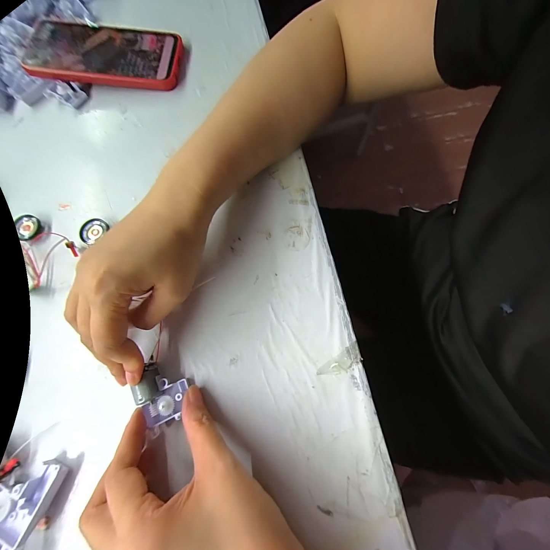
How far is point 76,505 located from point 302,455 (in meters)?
0.17

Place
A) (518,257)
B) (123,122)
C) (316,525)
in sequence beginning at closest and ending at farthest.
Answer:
(316,525) < (518,257) < (123,122)

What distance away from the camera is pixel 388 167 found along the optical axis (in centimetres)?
108.1

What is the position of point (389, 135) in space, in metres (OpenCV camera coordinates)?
(0.450, -0.552, 0.995)

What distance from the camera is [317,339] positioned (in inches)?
7.98

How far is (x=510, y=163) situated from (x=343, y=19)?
17.7 centimetres

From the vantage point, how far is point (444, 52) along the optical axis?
18.8 centimetres

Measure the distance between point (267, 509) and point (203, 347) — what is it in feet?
0.36

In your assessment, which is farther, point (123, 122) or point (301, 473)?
point (123, 122)

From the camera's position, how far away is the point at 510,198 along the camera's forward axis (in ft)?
0.61

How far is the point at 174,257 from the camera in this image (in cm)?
16.7

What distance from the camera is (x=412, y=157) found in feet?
3.51

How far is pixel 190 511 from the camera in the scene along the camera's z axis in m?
0.14

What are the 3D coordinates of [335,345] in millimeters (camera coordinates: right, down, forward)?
(49, 57, 202)

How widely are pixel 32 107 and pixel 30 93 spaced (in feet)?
0.06

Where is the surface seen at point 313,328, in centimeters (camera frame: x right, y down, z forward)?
(3.1, 4.4, 20.5)

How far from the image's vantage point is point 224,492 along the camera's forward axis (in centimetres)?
14.2

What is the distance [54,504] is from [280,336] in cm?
20.5

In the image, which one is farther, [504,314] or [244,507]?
[504,314]

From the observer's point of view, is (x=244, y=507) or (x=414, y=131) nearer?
(x=244, y=507)

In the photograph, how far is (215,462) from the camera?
0.502 feet

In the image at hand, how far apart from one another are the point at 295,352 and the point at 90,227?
221 millimetres

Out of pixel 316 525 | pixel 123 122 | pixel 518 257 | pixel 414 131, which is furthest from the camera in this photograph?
pixel 414 131
